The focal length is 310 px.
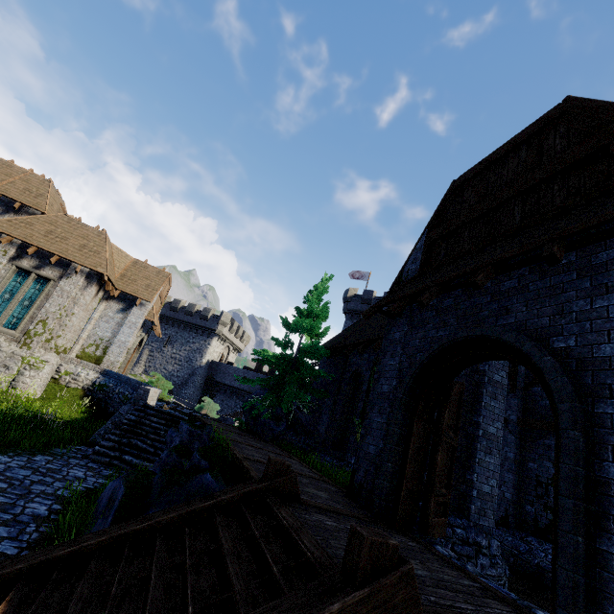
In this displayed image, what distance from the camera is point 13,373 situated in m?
16.7

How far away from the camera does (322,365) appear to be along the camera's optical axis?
20047 mm

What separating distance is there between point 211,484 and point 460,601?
4.10 m

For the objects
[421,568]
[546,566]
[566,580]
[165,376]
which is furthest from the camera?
[165,376]

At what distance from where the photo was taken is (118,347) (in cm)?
2162

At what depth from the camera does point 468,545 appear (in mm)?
7184

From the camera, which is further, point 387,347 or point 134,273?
point 134,273

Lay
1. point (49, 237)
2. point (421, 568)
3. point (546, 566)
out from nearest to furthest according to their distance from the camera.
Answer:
point (421, 568), point (546, 566), point (49, 237)

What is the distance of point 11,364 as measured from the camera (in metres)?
16.8

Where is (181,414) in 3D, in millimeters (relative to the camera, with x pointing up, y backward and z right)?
(-5109, -14531, -5926)

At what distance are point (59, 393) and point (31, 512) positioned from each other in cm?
1447

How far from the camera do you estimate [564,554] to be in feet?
11.1

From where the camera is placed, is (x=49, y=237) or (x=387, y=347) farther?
(x=49, y=237)

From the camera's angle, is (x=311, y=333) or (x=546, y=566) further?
(x=311, y=333)

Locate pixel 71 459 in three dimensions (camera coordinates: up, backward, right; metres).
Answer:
(-4.93, -9.96, -7.64)

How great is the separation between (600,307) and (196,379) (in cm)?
4243

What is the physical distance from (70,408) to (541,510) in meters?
22.4

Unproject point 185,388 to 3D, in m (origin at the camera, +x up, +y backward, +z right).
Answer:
(-10.72, -40.59, -16.05)

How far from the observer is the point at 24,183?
22.4 metres

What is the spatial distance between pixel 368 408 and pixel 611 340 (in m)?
5.27

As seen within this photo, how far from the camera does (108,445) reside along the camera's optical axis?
1105 cm

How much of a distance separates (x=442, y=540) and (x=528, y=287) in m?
5.87

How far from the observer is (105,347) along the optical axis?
2148cm
